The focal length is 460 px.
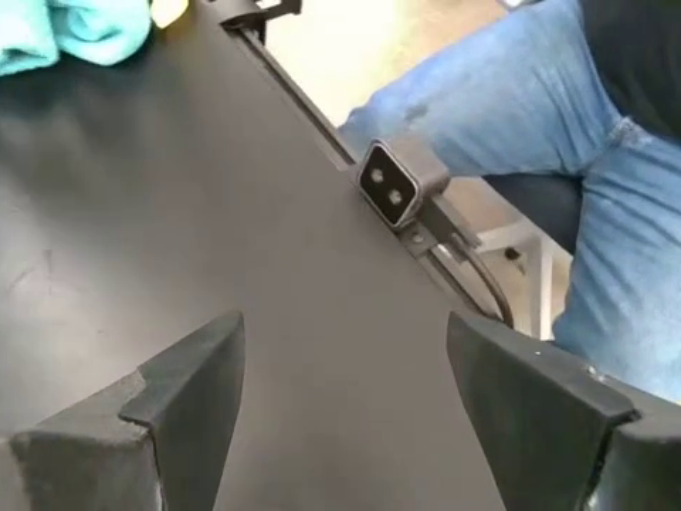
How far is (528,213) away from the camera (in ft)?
2.642

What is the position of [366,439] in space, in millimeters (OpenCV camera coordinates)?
(13, 95, 237)

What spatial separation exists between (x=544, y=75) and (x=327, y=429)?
62.5 cm

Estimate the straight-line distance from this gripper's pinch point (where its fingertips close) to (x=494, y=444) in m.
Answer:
0.038

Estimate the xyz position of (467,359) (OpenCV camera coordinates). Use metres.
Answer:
(0.026, 0.022, 0.098)

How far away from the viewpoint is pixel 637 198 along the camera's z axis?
0.626 metres

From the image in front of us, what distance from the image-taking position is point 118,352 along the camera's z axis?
238 mm

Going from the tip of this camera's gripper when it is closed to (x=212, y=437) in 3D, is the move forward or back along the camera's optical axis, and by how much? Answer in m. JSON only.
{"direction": "back", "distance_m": 0.030}

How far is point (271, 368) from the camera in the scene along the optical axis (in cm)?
24.7

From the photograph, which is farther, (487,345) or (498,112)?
(498,112)

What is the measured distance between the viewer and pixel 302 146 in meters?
0.320

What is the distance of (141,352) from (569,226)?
28.09 inches

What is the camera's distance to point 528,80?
2.205 ft

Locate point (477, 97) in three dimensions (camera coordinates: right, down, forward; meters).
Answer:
(0.196, -0.228, 0.680)

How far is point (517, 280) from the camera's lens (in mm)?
1181

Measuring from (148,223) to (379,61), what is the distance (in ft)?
4.881

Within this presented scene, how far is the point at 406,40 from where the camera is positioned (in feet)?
5.467

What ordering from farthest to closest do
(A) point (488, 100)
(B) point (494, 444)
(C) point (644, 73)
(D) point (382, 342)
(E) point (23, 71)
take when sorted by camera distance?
1. (A) point (488, 100)
2. (C) point (644, 73)
3. (E) point (23, 71)
4. (D) point (382, 342)
5. (B) point (494, 444)

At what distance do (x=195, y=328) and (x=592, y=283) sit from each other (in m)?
0.567

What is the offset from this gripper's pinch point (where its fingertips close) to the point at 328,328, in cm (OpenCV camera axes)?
(-0.9, 2.1, 15.2)

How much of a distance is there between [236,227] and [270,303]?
5.5 centimetres

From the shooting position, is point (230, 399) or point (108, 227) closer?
point (230, 399)

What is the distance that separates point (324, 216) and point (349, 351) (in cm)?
8.9

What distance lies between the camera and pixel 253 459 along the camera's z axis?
8.82 inches

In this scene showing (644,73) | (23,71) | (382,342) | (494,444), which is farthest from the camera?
(644,73)

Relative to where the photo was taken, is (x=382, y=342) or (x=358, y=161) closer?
(x=382, y=342)

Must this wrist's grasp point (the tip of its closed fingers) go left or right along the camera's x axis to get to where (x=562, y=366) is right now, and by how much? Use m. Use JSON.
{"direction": "right", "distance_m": 0.035}
